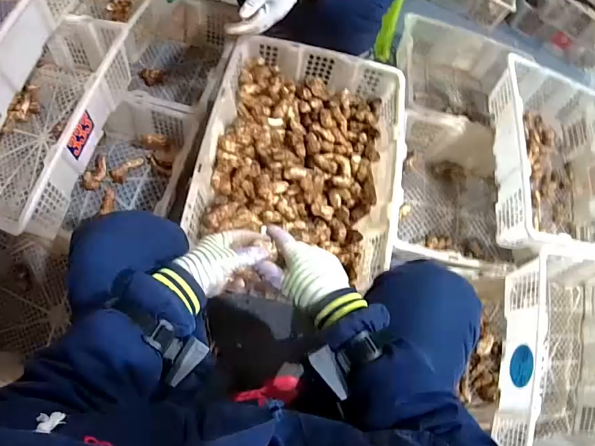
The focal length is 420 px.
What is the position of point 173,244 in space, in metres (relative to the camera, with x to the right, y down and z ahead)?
(-0.179, 0.032, 0.587)

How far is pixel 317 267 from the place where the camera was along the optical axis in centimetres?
54.1

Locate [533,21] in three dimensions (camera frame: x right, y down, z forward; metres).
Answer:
(0.948, -0.765, 1.313)

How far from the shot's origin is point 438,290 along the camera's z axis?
52.8 centimetres

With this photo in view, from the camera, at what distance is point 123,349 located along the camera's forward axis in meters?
0.399

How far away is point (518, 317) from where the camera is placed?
0.806m

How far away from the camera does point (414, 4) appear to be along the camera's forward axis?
1.447m

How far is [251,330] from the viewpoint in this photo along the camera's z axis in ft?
3.016

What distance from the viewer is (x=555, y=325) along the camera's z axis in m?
0.878

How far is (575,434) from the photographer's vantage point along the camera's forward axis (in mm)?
799

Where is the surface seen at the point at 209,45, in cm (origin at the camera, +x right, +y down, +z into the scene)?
(-26.0, -53.4, 116.2)

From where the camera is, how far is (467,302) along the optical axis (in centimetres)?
54.8
